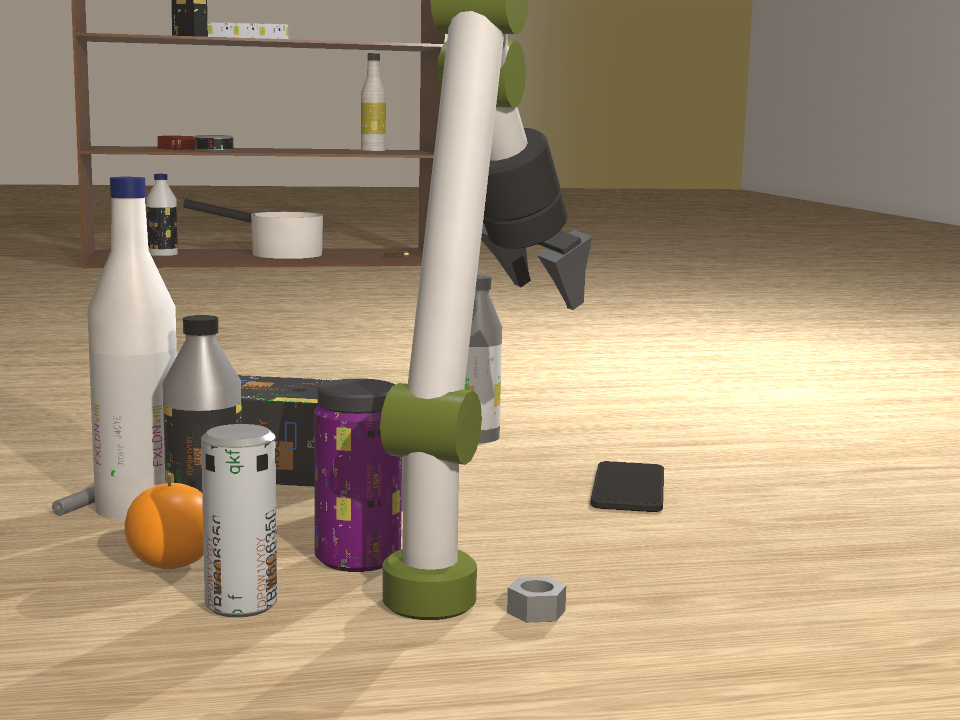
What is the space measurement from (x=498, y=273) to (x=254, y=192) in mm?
2538

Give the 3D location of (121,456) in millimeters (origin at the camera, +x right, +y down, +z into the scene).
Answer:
(-317, 85, 1132)

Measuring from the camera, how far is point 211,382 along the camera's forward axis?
1.090 m

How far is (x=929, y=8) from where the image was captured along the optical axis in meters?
4.468

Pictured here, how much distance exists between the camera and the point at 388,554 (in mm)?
1033

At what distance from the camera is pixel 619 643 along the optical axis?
35.58 inches

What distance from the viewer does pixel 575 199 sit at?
202.88 inches

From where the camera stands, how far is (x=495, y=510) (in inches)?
46.98

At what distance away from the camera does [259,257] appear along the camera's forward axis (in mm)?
3006

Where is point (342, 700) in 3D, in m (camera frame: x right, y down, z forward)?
(-0.087, 0.215, 0.809)

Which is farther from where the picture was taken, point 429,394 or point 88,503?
point 88,503

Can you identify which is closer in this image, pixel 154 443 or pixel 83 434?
pixel 154 443

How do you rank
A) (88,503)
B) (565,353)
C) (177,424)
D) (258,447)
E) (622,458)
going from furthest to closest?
(565,353), (622,458), (88,503), (177,424), (258,447)

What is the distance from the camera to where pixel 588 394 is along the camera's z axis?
168.0 centimetres

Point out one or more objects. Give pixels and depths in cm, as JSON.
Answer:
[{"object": "battery", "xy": [74, 501], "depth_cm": 116.0}, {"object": "can", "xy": [239, 519], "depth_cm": 91.6}]

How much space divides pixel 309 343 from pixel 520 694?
1.228m

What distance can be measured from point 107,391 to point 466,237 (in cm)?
38.9

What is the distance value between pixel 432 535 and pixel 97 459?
1.227ft
